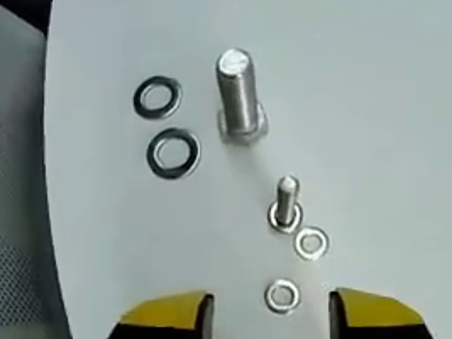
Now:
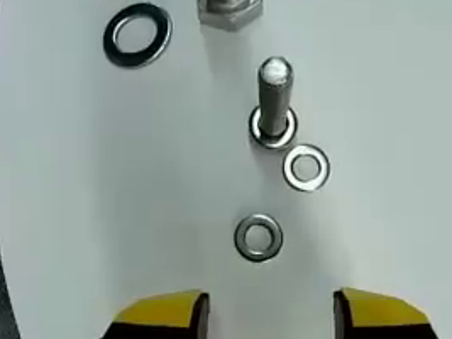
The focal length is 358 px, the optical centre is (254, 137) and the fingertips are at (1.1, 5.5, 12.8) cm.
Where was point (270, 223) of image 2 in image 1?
[289, 285]
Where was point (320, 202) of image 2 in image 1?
[325, 265]
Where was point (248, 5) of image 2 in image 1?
[258, 128]
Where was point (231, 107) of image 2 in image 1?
[251, 204]
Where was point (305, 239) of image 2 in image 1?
[315, 295]
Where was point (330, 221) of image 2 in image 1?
[333, 279]
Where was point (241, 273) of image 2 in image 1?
[267, 322]
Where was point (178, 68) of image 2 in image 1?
[208, 178]
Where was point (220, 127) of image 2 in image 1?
[245, 219]
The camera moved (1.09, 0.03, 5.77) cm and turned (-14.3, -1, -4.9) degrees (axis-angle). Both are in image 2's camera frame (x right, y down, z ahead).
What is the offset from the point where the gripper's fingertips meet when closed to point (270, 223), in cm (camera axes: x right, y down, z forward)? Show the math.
Match in image 1: (289, 285)
Lens distortion: too large to triangulate
Estimated depth ≈ 14.1 cm
Right of the camera = (x - centre x) * depth / focal length = (270 - 254) * 14.1 / 358 = 0.6 cm
Down from the camera = (y - centre y) * depth / focal length = (223 - 137) * 14.1 / 358 = 3.4 cm
From the fingertips = (right, down, depth) - fingertips = (0.6, 3.4, 14.1) - (1.1, 5.5, 12.8) = (-0.5, -2.1, 1.3) cm
Between the fingers? no
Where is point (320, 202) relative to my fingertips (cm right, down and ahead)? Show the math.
Match in image 1: (325, 265)
Lens distortion: too large to triangulate
Estimated depth ≈ 14.2 cm
Right of the camera = (x - centre x) * depth / focal length = (320 - 254) * 14.2 / 358 = 2.6 cm
Down from the camera = (y - centre y) * depth / focal length = (202 - 137) * 14.2 / 358 = 2.6 cm
From the fingertips = (right, down, depth) - fingertips = (2.6, 2.6, 14.2) - (1.1, 5.5, 12.8) = (1.5, -2.9, 1.4) cm
Between the fingers? no
